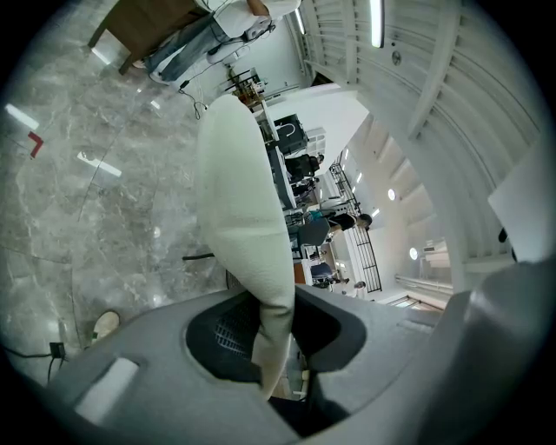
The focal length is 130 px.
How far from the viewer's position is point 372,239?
5.861 metres

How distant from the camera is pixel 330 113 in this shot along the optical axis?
9.340ft

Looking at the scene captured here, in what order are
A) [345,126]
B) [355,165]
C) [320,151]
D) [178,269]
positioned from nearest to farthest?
[178,269] → [345,126] → [320,151] → [355,165]

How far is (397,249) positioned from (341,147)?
18.132 feet

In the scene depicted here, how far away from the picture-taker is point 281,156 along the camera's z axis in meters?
1.573

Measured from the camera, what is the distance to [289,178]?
1.753 meters

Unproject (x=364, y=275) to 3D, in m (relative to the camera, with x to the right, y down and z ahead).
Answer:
(4.417, 2.728, 5.570)

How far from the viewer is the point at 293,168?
2656 mm

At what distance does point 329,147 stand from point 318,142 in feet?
2.553

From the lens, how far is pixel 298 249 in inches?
63.54

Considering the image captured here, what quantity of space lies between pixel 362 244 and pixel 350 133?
5.223m

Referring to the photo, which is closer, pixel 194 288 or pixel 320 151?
pixel 194 288

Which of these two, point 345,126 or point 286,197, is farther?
point 345,126

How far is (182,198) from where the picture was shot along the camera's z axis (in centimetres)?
93.3

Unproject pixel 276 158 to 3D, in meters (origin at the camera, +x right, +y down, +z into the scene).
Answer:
(0.008, -0.740, 1.455)

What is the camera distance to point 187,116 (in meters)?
1.073

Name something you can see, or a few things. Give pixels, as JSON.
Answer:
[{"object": "cushion", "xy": [240, 192]}]

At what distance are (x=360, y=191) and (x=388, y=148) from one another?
283.1 centimetres
